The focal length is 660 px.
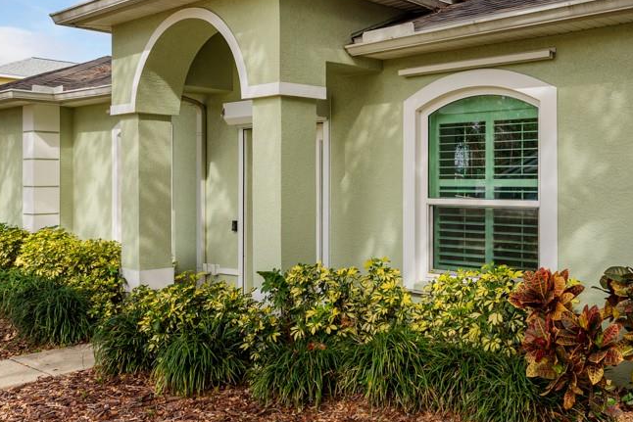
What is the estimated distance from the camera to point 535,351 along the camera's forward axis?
459 centimetres

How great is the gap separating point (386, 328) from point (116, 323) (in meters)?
2.79

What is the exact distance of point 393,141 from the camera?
6.63 meters

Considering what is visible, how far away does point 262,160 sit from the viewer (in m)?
6.16

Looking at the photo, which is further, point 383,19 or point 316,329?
point 383,19

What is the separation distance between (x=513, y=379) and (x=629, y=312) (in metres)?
0.96

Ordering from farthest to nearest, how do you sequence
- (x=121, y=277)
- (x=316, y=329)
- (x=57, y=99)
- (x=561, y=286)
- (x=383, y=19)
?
(x=57, y=99) > (x=121, y=277) > (x=383, y=19) > (x=316, y=329) > (x=561, y=286)

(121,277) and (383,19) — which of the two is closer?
(383,19)

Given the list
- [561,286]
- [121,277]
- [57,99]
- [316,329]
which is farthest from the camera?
[57,99]

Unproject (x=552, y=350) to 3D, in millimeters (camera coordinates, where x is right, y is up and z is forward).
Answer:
(1666, -968, 4559)

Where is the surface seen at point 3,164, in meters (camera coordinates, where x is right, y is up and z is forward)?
(-5.80, 0.89, 12.61)

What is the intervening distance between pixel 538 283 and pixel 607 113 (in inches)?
62.4

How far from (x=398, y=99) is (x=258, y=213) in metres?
1.84

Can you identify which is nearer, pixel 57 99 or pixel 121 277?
pixel 121 277

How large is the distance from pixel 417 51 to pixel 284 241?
7.31 ft

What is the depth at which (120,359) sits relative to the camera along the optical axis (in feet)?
21.1

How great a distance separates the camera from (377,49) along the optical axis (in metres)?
6.24

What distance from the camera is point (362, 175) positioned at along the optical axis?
699 centimetres

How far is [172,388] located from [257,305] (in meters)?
1.01

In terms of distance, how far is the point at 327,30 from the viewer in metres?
6.21

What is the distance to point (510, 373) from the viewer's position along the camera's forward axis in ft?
15.9

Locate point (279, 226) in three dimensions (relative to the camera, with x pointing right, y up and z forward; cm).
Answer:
(-31, -13, 604)

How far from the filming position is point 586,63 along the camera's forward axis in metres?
5.29
